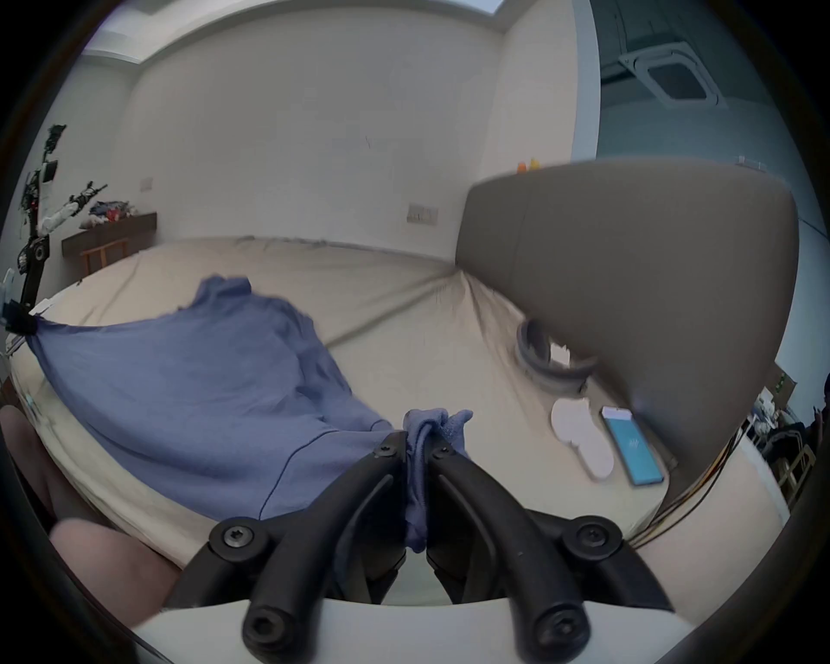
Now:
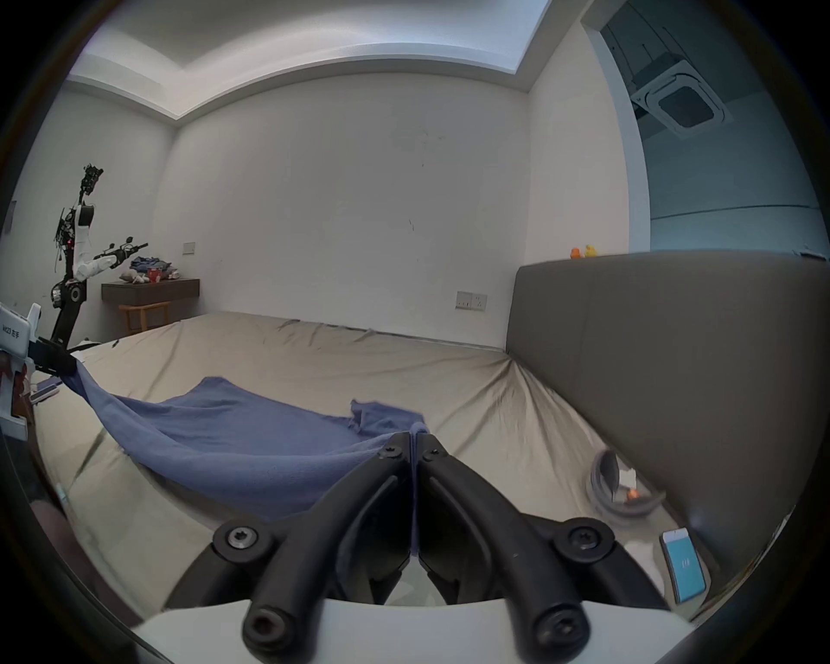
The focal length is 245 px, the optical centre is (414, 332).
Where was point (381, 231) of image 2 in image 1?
[336, 146]
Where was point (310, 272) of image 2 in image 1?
[264, 189]
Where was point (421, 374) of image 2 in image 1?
[366, 269]
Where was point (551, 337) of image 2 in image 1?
[495, 241]
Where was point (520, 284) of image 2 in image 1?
[471, 200]
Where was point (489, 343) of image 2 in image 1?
[438, 254]
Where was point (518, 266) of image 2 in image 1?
[470, 184]
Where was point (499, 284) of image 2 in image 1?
[451, 199]
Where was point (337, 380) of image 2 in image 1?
[284, 273]
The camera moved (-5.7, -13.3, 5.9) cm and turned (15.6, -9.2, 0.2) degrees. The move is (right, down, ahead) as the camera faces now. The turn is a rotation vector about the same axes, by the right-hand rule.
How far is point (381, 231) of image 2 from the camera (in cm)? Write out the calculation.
In image 1: (336, 146)
Lens distortion: too large to triangulate
Depth: about 131.6 cm
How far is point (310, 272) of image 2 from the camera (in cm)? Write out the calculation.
In image 1: (264, 189)
Lens distortion: too large to triangulate
Depth: about 136.9 cm
